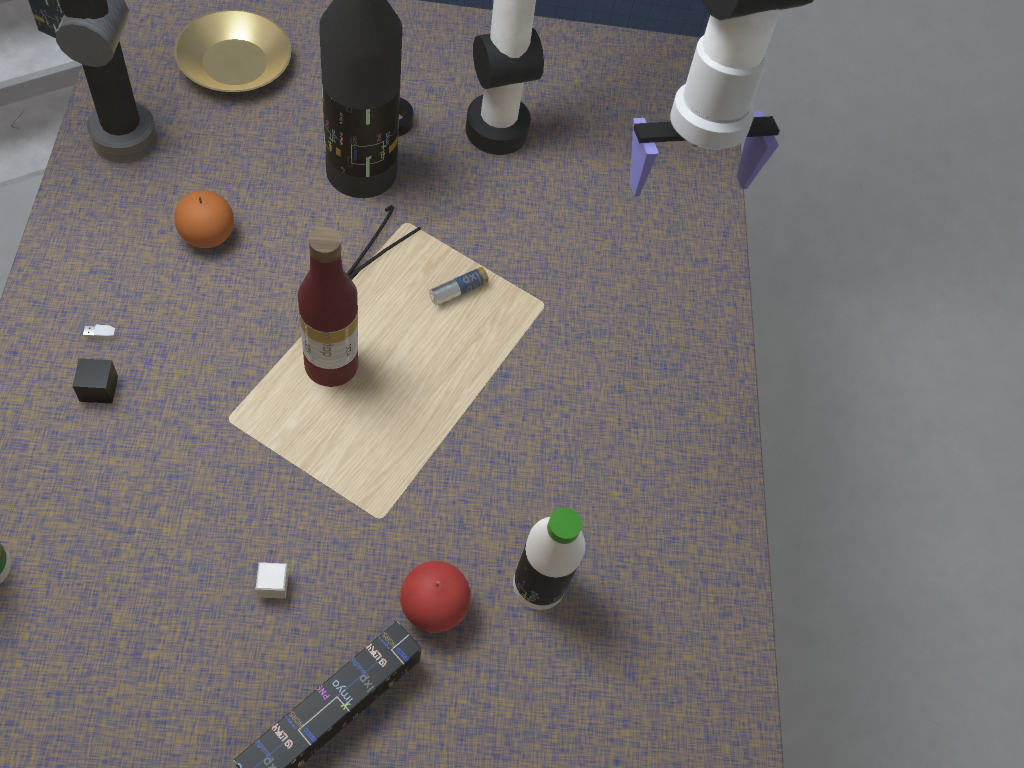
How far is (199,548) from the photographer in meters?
1.09

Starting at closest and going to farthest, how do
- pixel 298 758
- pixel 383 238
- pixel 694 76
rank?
pixel 694 76
pixel 298 758
pixel 383 238

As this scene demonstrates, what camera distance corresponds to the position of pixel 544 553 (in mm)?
990

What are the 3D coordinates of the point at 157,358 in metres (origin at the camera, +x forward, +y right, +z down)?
(1.188, -0.391, -0.028)

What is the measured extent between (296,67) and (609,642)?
847 mm

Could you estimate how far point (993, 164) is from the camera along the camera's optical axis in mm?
2613

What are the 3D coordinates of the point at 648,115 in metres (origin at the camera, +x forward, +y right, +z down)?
(1.455, 0.184, -0.363)

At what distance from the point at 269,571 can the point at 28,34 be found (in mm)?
1520

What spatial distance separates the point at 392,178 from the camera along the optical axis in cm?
133.4

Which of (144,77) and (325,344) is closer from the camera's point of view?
(325,344)

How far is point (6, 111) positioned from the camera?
2316 mm

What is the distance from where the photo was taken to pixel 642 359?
126.3cm

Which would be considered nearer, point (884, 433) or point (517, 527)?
point (517, 527)

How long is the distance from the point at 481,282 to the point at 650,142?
43.1 cm

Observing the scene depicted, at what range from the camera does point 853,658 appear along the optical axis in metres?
1.96

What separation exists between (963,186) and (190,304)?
6.574 ft

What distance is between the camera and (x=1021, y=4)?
292.2 cm
